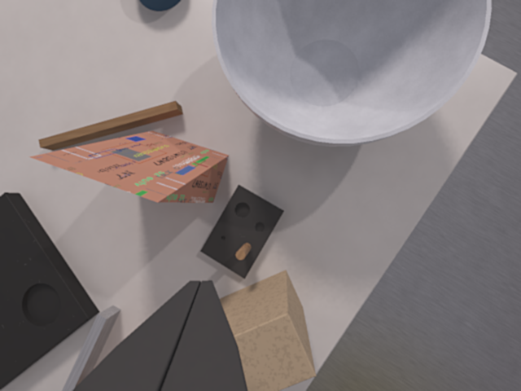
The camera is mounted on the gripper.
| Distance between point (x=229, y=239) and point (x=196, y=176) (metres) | 0.089 |
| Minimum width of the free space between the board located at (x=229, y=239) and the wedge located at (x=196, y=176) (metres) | 0.016 |
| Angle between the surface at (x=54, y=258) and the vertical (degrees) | 1 |
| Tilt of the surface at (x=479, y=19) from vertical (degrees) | 4 |
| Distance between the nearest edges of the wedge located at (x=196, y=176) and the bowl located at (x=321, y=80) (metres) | 0.062 |
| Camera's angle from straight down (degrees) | 6 |
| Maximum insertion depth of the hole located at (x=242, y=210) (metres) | 0.004 |
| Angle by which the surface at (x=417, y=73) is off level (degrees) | 55 |
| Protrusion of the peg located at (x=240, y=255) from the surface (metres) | 0.039 |
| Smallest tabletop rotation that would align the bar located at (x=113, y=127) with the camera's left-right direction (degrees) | 13 |
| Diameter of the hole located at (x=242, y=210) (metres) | 0.016 |
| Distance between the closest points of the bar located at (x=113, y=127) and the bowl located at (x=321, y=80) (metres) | 0.082 |
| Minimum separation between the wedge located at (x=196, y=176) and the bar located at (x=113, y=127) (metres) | 0.009 |
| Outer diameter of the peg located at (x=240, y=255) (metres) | 0.009 |
